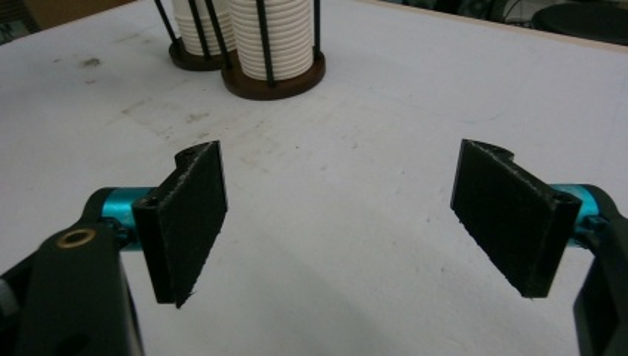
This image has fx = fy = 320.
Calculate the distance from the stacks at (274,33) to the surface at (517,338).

26.4 centimetres

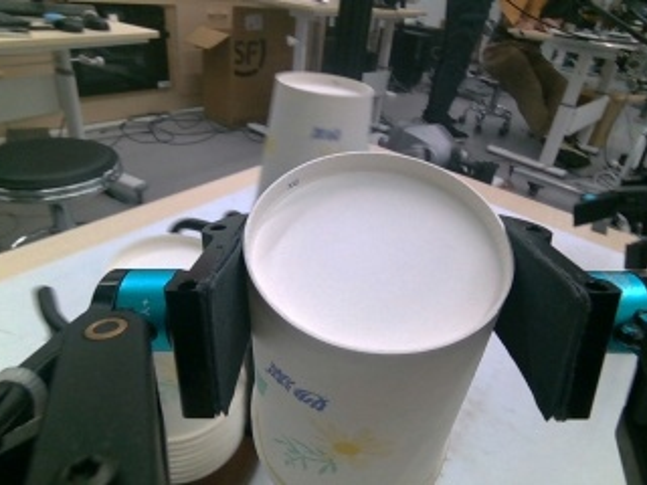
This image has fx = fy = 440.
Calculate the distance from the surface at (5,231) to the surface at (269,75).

167.7 centimetres

